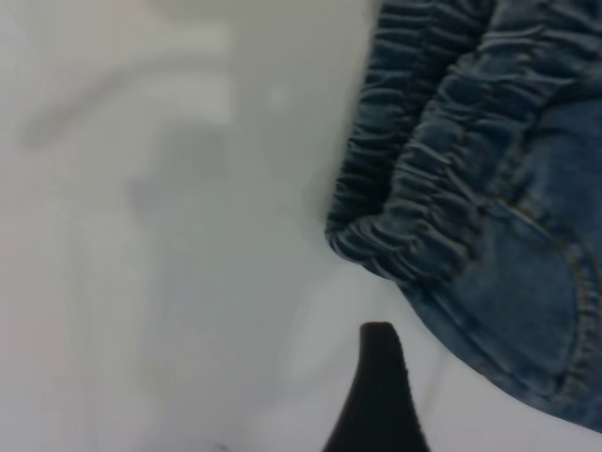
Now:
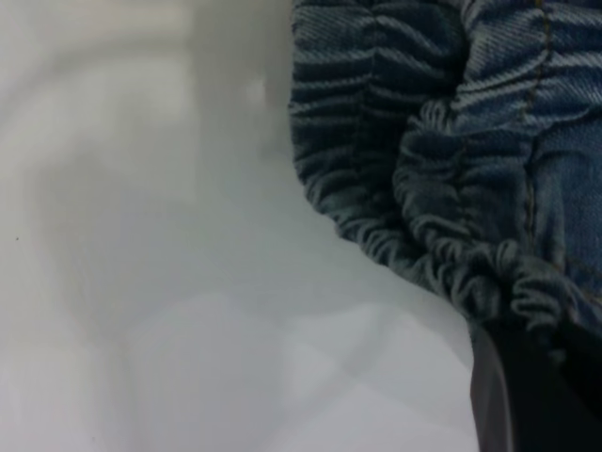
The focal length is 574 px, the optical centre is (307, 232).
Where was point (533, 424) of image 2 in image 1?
on the gripper
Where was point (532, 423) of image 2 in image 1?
on the gripper
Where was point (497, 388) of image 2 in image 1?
on the gripper
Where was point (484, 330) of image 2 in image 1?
on the gripper
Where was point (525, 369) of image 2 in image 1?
on the gripper
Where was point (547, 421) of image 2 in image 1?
on the gripper
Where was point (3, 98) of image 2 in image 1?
out of view
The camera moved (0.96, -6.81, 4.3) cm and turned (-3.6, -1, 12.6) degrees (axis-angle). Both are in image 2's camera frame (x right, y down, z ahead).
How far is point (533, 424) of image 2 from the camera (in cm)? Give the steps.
Match in image 1: it moves with the camera, so can't triangulate
Estimated depth ≈ 8.7 cm
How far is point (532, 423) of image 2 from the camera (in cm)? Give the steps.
Match in image 1: it moves with the camera, so can't triangulate
Estimated depth ≈ 8.7 cm
